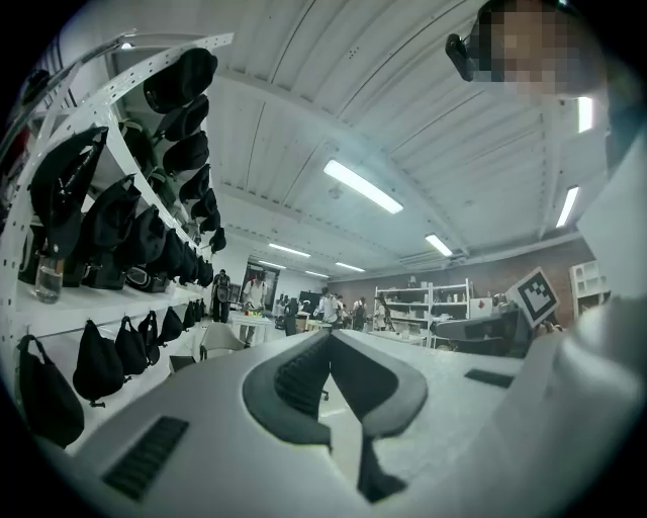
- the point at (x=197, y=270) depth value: 95.4 centimetres
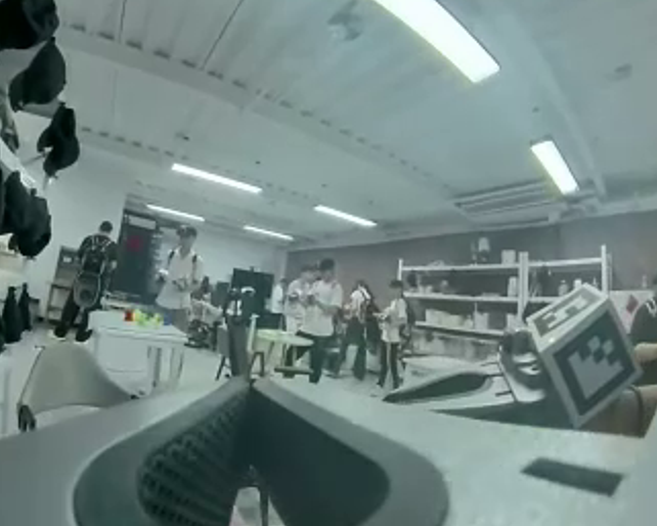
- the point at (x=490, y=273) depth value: 425.3 centimetres
